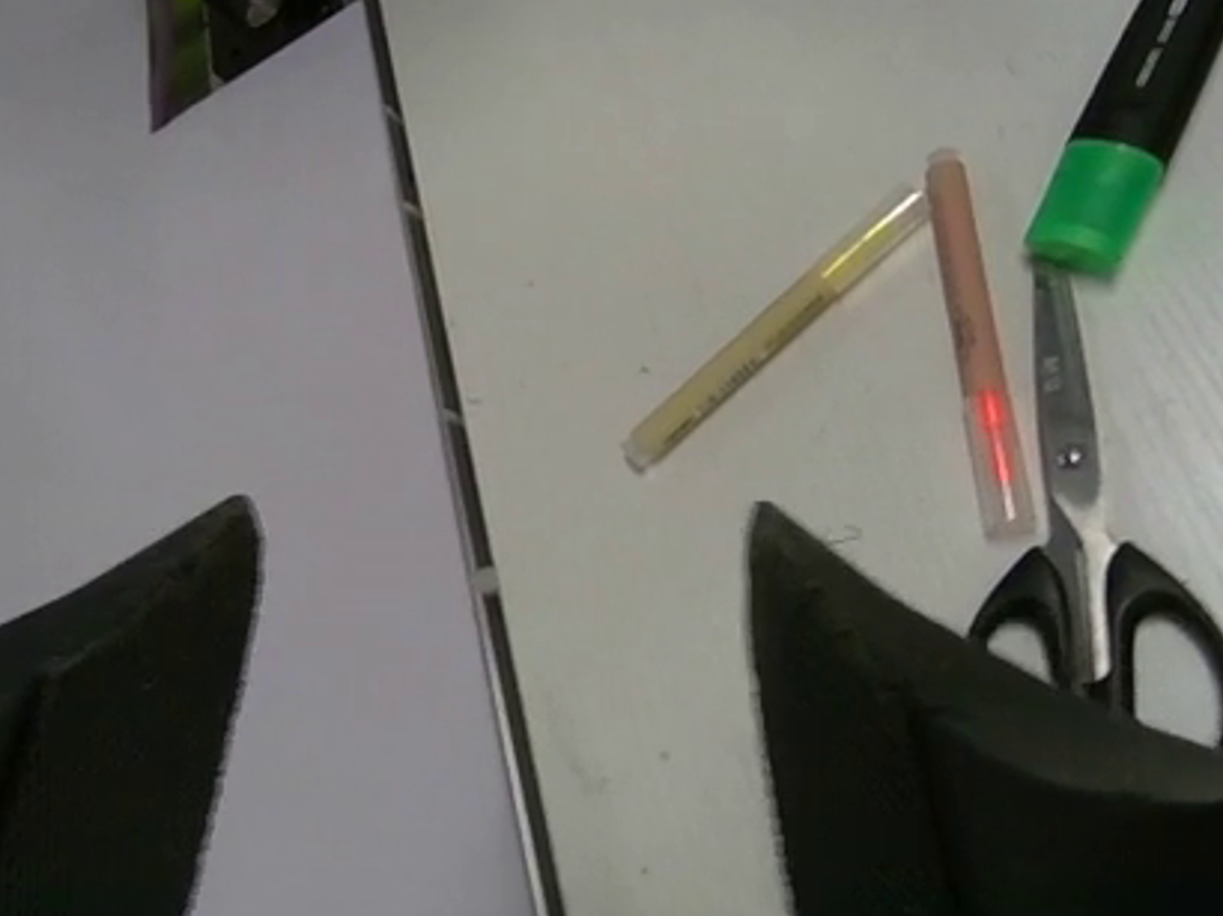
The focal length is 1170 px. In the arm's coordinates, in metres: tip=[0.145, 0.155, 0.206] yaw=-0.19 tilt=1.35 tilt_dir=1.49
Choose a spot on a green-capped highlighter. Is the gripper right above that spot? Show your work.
Green-capped highlighter: at (1105, 183)
Spot straight below the gripper: (860, 749)
Offset right in the picture ~ 0.087 m
Offset up in the picture ~ 0.142 m
Picture right, in the arm's axes = (cos(yaw), sin(yaw)) = (cos(-0.19), sin(-0.19)) = (0.982, -0.189)
Picture up, in the arm's axes = (-sin(yaw), cos(yaw)) = (0.189, 0.982)
Move = offset right * picture right + offset up * picture up = 0.087 * (0.982, -0.189) + 0.142 * (0.189, 0.982) = (0.112, 0.123) m
Target = tip + move = (0.145, 0.155) + (0.112, 0.123) = (0.257, 0.278) m
Length of the move = sqrt(0.112**2 + 0.123**2) = 0.166 m
Lined up (within 0.02 m)? 0.166 >= 0.02, so no
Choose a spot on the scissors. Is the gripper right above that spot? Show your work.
Scissors: at (1087, 592)
Spot straight below the gripper: (860, 749)
Offset right in the picture ~ 0.062 m
Offset up in the picture ~ 0.033 m
Picture right, in the arm's axes = (cos(yaw), sin(yaw)) = (cos(-0.19), sin(-0.19)) = (0.982, -0.189)
Picture up, in the arm's axes = (-sin(yaw), cos(yaw)) = (0.189, 0.982)
Move = offset right * picture right + offset up * picture up = 0.062 * (0.982, -0.189) + 0.033 * (0.189, 0.982) = (0.067, 0.021) m
Target = tip + move = (0.145, 0.155) + (0.067, 0.021) = (0.212, 0.176) m
Length of the move = sqrt(0.067**2 + 0.021**2) = 0.070 m
Lined up (within 0.02 m)? 0.070 >= 0.02, so no
